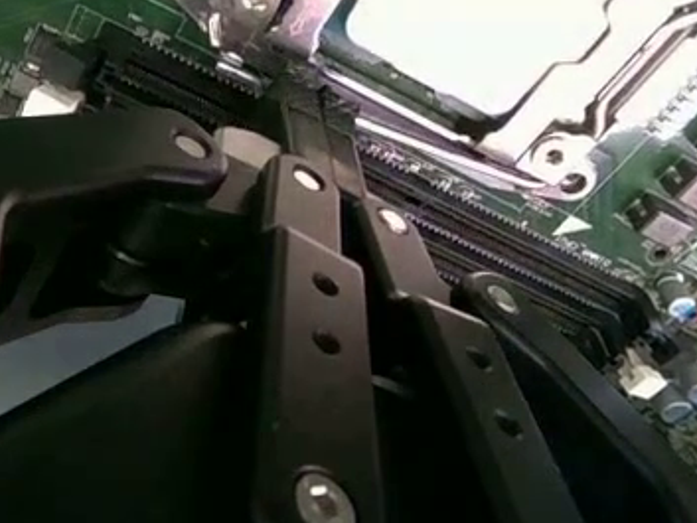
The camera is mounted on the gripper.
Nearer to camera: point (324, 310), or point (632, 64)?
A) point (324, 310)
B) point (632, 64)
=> A) point (324, 310)
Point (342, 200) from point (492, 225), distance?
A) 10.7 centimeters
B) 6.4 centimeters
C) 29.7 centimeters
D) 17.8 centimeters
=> B) 6.4 centimeters
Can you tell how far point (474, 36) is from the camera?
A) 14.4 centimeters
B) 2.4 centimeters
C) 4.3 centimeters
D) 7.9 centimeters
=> A) 14.4 centimeters
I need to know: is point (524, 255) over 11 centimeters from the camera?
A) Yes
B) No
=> A) Yes
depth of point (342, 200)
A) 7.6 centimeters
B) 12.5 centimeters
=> B) 12.5 centimeters
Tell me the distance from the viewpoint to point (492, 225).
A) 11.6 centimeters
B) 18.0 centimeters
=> B) 18.0 centimeters
